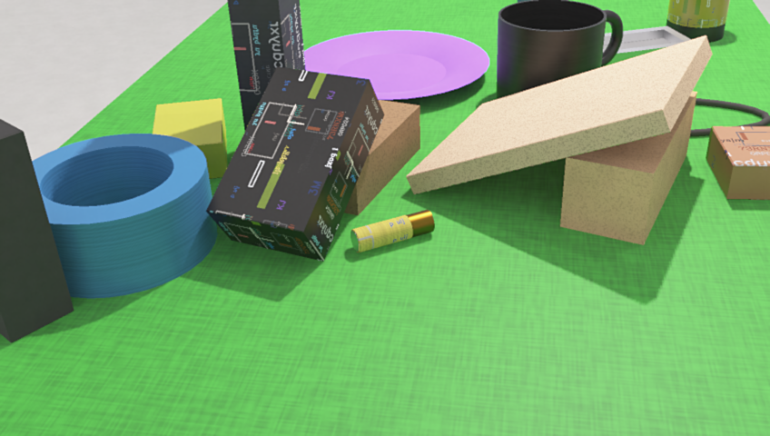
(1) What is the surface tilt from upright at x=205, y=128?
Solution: Approximately 90 degrees.
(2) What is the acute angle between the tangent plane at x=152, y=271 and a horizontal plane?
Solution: Approximately 90 degrees.
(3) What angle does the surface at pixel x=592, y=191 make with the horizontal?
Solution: Approximately 90 degrees.
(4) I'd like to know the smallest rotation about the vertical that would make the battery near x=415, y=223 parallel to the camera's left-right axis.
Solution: Approximately 25 degrees.
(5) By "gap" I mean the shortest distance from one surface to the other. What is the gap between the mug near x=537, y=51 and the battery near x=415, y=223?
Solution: Approximately 7.2 inches.
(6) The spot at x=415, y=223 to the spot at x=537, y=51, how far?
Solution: Approximately 8.0 inches.
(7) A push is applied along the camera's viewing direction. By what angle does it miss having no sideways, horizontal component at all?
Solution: Approximately 59 degrees.
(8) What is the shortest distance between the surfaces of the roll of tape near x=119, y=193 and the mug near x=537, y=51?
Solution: Approximately 10.2 inches.
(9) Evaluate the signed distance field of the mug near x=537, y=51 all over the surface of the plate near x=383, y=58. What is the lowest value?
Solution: Approximately 0.6 inches.
